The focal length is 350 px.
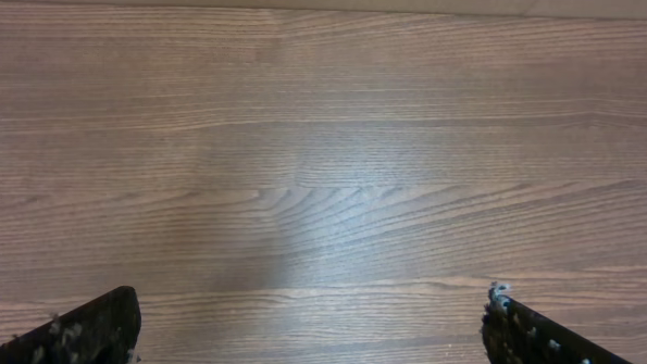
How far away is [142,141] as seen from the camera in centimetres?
44.0

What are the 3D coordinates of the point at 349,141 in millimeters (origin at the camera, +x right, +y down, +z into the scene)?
(34, -54, 474)

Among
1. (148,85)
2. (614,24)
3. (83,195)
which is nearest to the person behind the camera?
(83,195)

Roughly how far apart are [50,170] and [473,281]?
551 mm

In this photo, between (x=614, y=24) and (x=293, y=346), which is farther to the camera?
(x=614, y=24)

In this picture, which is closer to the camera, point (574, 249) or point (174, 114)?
point (174, 114)

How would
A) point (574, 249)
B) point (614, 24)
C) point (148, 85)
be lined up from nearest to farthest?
point (148, 85)
point (574, 249)
point (614, 24)

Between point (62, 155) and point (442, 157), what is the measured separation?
19.19 inches

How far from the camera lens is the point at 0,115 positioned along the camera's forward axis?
0.424 meters

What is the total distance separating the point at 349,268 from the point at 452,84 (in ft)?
0.978

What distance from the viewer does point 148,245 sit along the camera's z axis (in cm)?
42.1

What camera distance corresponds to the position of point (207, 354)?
40.9cm

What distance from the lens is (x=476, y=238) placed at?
0.473m

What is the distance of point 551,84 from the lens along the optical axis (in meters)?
0.527

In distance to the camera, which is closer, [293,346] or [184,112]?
[293,346]

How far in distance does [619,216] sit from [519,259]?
169 millimetres

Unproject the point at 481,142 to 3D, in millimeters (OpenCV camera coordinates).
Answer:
(220, -55, 497)

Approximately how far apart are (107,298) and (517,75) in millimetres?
584

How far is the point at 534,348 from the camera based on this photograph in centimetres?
7.6

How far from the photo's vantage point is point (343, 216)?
1.495 feet

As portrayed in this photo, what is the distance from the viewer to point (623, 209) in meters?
0.507

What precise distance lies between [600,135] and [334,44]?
16.26 inches

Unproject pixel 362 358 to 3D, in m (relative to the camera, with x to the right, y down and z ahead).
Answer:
(0.048, 0.215, 0.430)
